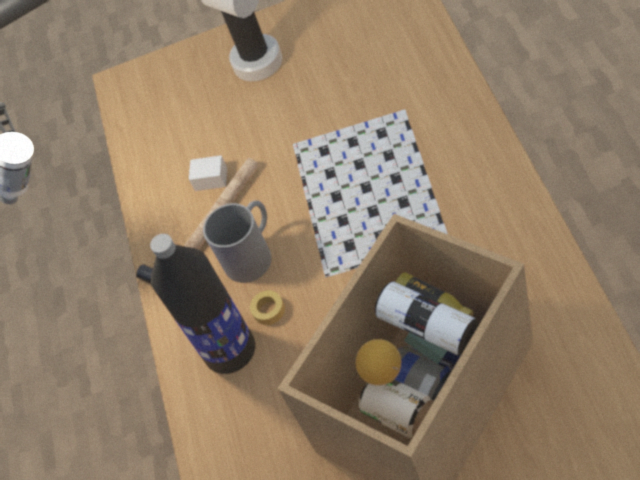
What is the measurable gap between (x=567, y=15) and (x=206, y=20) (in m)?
1.10

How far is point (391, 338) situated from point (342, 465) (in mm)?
211

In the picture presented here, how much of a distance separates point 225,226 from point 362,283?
1.208 ft

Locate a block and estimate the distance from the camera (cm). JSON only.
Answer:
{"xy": [208, 173], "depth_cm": 179.1}

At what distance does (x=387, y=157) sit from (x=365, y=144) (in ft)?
0.17

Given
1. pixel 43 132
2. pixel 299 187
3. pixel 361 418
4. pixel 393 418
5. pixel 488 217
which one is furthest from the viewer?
pixel 43 132

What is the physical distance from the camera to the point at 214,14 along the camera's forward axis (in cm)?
318.9

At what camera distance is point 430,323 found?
1.33 m

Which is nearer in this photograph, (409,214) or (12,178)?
(12,178)

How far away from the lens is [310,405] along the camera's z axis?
50.79 inches

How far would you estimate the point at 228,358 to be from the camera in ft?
5.12

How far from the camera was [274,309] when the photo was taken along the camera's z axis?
1623 mm

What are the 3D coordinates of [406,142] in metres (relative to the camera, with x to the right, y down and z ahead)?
(0.151, -0.170, 1.774)

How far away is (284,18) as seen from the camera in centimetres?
201.8

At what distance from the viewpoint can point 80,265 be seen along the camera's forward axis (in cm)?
275.2

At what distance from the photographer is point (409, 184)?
5.652ft

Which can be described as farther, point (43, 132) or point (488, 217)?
point (43, 132)

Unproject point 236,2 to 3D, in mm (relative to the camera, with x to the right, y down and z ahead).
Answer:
(-146, -414, 1777)
